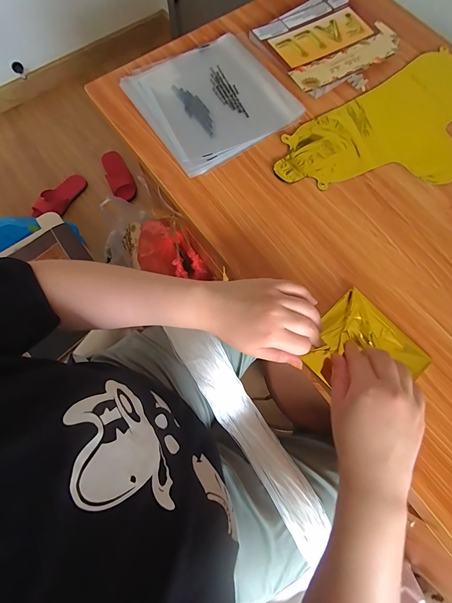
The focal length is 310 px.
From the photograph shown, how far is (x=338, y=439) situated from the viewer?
0.302 meters

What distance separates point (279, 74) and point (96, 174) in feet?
3.713

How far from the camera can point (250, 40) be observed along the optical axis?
503 mm

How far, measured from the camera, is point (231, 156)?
0.454 metres

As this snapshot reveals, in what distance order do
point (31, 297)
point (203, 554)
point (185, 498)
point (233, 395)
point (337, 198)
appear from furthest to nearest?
point (233, 395)
point (337, 198)
point (31, 297)
point (185, 498)
point (203, 554)

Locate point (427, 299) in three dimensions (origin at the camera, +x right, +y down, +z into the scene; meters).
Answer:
(0.258, -0.003, 0.392)

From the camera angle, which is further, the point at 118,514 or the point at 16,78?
the point at 16,78

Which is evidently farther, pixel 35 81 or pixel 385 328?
pixel 35 81

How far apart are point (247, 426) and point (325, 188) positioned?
0.419 metres

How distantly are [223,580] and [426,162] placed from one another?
1.836ft

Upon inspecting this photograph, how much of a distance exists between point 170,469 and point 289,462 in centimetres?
29.4

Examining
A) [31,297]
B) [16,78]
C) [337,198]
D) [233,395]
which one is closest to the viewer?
[31,297]

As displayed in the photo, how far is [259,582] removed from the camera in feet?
1.544

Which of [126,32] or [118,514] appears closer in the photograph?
[118,514]

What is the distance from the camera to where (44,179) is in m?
1.375

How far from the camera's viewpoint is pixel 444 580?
0.741 meters

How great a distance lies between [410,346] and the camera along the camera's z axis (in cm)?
37.1

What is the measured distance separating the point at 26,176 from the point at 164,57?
1169mm

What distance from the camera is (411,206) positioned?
0.430 m

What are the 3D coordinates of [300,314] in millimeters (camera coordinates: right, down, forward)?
(81, 14, 335)

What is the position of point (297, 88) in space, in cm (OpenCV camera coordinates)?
(11.1, -32.6, 46.9)

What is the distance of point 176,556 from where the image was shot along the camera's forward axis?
0.238m

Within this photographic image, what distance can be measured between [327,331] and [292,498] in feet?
0.976
